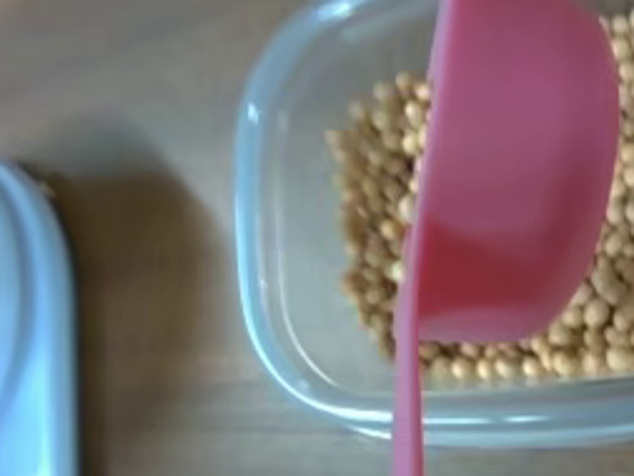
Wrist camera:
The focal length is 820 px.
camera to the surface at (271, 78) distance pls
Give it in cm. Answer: approx. 23 centimeters
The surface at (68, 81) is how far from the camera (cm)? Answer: approx. 41 centimeters
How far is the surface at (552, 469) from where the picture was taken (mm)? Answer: approx. 237 millimeters
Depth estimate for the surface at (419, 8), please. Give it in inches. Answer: approx. 8 inches
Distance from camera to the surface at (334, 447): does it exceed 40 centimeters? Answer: no
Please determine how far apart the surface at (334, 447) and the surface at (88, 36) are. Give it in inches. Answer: approx. 9 inches
